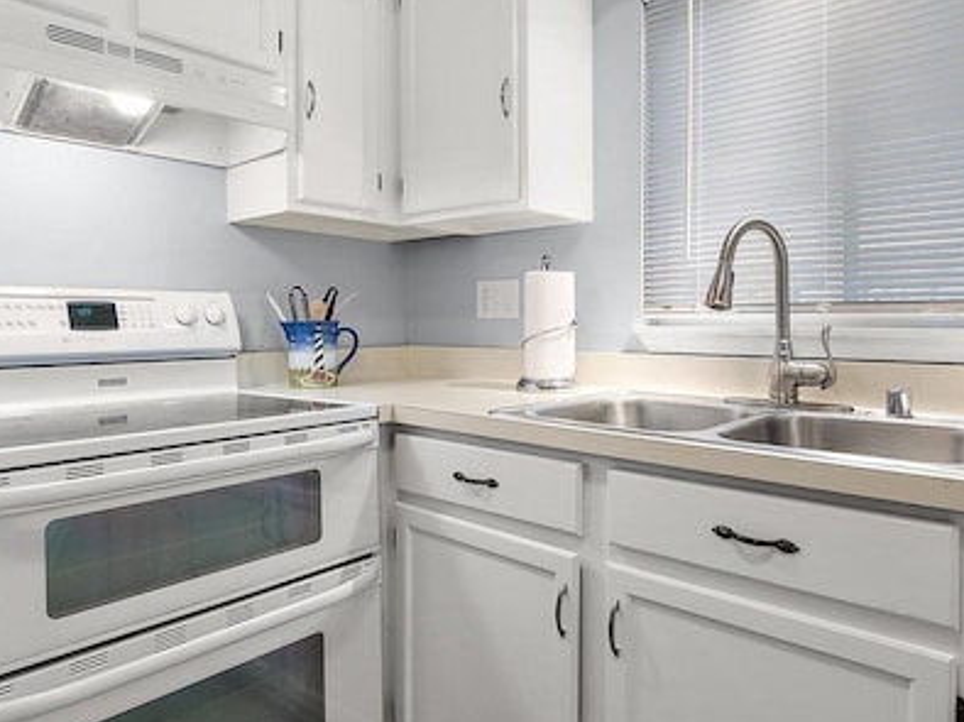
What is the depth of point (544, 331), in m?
1.948
